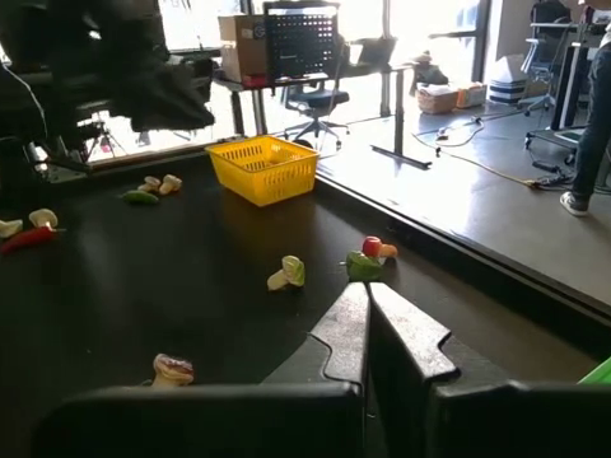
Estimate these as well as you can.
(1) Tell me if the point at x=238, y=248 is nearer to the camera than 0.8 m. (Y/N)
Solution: Y
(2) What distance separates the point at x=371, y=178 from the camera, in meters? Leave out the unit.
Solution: 3.152
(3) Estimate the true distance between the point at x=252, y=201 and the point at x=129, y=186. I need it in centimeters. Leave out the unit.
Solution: 25.3
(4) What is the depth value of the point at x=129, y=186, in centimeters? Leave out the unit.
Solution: 69.7
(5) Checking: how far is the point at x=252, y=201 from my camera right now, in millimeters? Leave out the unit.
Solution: 573
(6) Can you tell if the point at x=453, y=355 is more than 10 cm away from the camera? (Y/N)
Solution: N
